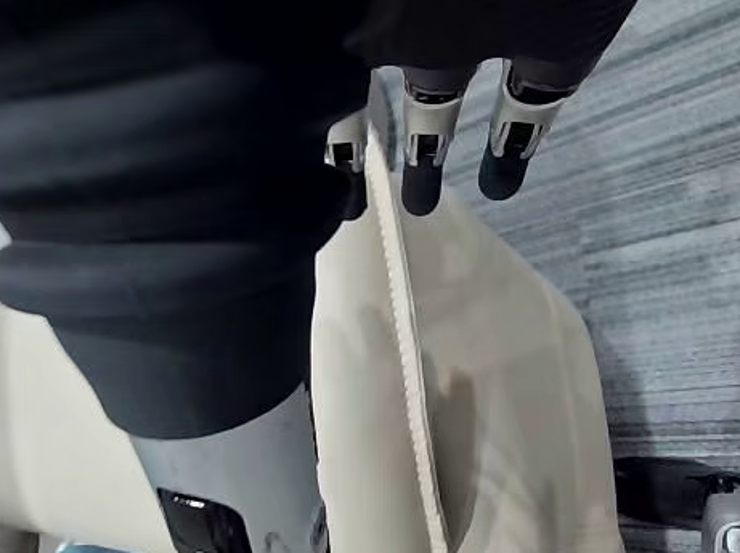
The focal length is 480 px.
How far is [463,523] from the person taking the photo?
268 mm

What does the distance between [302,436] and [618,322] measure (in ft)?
1.94

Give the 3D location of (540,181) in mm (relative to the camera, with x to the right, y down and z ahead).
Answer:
(233, -129, 688)

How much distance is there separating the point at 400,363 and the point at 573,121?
0.57 metres

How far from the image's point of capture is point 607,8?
0.08 meters

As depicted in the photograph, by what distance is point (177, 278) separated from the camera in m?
0.05

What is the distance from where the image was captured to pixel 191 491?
0.08m

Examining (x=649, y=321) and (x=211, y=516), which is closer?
(x=211, y=516)

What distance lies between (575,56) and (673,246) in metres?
0.58

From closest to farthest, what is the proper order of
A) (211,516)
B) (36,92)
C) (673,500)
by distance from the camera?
1. (36,92)
2. (211,516)
3. (673,500)

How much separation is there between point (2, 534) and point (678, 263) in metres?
0.94

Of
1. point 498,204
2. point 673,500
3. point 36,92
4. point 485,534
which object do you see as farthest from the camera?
point 498,204

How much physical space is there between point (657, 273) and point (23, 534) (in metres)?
0.90

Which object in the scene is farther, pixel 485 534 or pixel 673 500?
pixel 673 500

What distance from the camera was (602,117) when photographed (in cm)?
67.1

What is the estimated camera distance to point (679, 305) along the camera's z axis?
0.56 metres

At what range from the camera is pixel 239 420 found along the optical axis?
0.07 meters

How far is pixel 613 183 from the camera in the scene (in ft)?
2.09

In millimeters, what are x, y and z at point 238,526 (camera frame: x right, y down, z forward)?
(-24, 45, 84)

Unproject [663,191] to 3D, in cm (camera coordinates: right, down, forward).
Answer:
(35.1, -10.1, 60.5)

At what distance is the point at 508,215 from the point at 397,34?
26.01 inches

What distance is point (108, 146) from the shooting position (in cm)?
4.5
